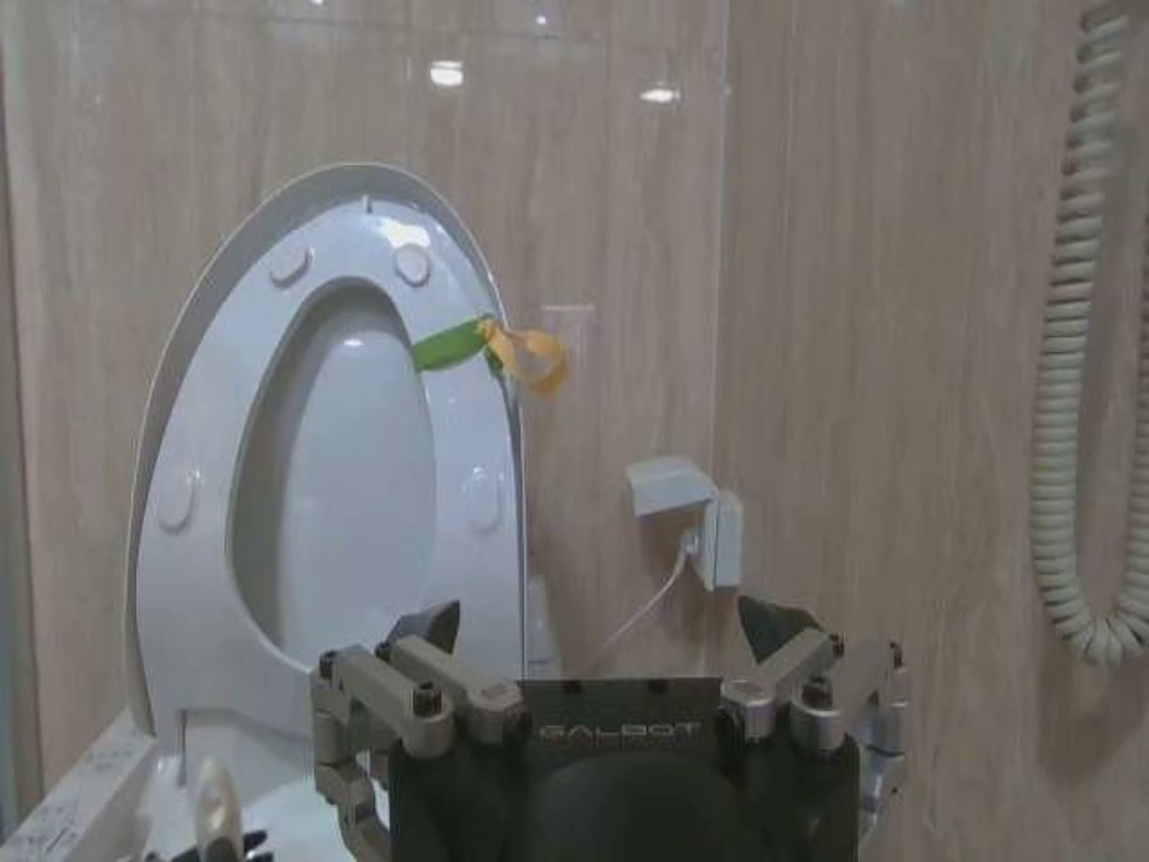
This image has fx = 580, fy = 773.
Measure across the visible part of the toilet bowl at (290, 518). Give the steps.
Real size: about 38.9 cm
Edges: (134, 487), (523, 565)
Size in the image = sqrt((523 - 134)^2 + (565 - 487)^2) = 397 px
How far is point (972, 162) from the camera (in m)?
0.409
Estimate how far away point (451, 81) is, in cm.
91.5
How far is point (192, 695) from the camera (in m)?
0.599
